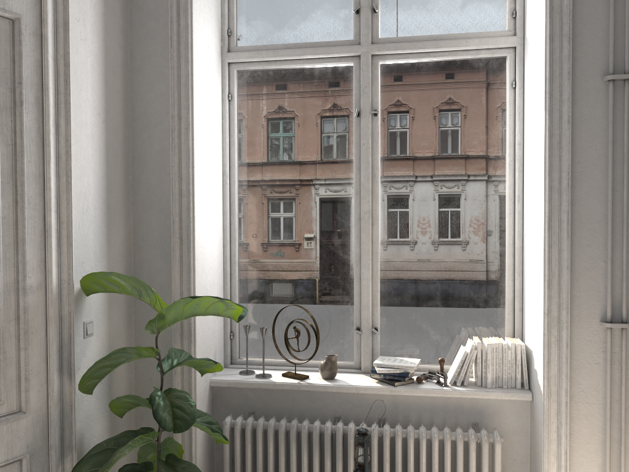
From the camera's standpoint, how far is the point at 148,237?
298cm

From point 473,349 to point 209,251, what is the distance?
5.18 feet

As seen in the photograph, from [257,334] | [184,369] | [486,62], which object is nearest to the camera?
[184,369]

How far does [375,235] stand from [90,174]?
5.26 ft

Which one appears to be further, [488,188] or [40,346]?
[488,188]

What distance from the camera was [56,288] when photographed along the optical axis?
234cm

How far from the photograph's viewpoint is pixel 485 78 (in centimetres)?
316

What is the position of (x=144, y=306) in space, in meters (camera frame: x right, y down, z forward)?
(-0.94, 0.36, 2.99)

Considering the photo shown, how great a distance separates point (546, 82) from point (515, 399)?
163 cm

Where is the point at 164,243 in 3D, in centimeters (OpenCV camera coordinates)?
(-81, 1, 296)

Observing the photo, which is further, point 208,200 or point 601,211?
point 208,200

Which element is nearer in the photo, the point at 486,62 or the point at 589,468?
the point at 589,468

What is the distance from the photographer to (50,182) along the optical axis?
7.49 ft

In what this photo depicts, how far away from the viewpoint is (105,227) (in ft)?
8.97

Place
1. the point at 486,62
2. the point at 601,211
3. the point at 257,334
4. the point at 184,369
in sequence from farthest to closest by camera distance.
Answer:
the point at 257,334, the point at 486,62, the point at 184,369, the point at 601,211

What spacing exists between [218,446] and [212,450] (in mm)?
43

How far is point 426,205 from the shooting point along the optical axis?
10.6ft

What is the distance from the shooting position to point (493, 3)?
10.3 feet

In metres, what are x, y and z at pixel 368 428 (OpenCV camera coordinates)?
(0.29, 1.02, 2.95)

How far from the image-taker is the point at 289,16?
131 inches

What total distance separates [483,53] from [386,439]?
2226mm

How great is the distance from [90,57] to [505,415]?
9.23 feet

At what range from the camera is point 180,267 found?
9.63ft
